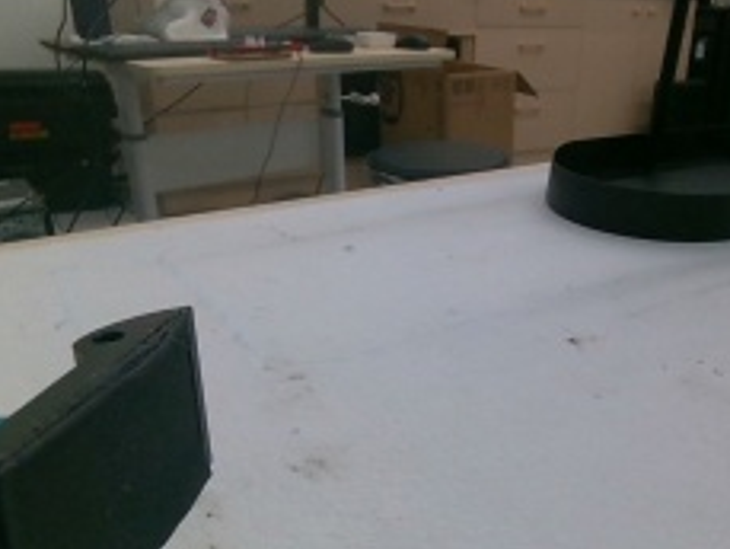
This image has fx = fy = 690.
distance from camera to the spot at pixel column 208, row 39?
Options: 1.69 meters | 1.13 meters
1.69 meters
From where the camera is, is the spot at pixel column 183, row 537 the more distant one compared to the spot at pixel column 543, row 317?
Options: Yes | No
No
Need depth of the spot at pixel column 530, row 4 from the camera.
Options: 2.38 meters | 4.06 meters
2.38 meters
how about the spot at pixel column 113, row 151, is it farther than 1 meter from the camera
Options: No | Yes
Yes
